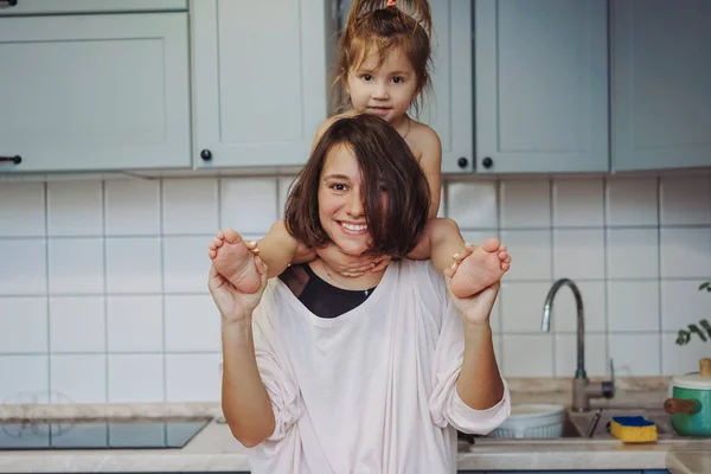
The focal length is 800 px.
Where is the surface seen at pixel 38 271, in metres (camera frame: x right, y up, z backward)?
(-0.92, -0.10, -2.33)

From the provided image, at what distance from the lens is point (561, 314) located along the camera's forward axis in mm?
2277

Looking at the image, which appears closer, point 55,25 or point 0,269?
point 55,25

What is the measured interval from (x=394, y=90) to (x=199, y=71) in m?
0.71

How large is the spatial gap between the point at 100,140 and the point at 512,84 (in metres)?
1.02

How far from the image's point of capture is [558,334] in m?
2.28

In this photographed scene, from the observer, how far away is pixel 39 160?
1.96 metres

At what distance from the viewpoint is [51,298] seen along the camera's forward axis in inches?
91.7

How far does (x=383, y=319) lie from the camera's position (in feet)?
4.15

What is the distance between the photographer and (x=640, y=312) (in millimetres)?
2275

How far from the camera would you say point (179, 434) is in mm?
2049

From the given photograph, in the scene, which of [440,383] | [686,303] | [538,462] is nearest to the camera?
[440,383]

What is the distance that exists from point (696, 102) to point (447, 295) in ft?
3.28

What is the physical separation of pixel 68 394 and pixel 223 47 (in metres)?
1.13

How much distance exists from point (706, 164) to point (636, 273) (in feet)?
1.54

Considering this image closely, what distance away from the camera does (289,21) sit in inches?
75.9

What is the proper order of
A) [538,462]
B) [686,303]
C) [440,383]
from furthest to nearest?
1. [686,303]
2. [538,462]
3. [440,383]

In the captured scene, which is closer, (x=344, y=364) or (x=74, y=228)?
(x=344, y=364)

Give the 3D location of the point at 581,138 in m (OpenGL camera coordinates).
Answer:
(0.55, 0.24, -1.95)

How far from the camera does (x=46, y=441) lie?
79.4 inches

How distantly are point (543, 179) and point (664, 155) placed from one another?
406 millimetres

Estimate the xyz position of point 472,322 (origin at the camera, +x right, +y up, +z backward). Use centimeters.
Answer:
(17, -12, -114)

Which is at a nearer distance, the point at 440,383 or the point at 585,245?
the point at 440,383
